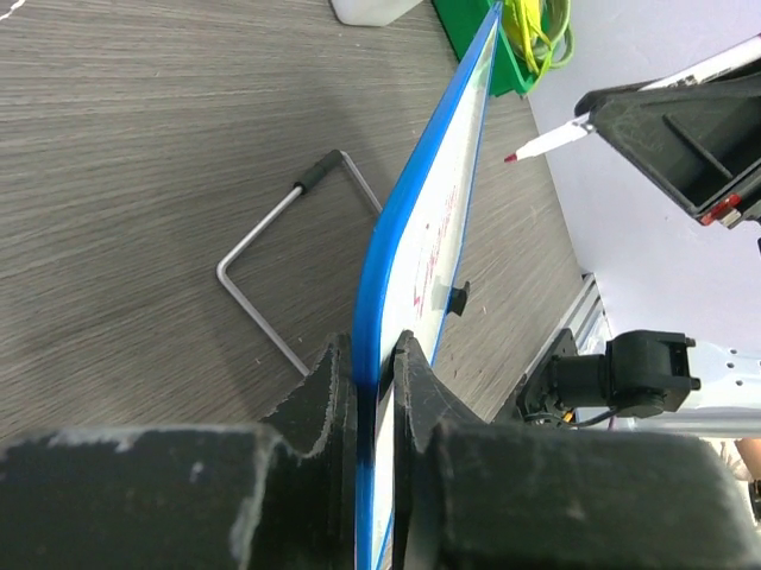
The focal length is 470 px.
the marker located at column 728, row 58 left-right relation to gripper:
Right.
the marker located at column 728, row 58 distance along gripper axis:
15.7 cm.
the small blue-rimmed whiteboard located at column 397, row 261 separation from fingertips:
4.8 cm.
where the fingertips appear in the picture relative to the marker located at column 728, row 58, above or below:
Below.
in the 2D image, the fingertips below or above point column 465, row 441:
Above.
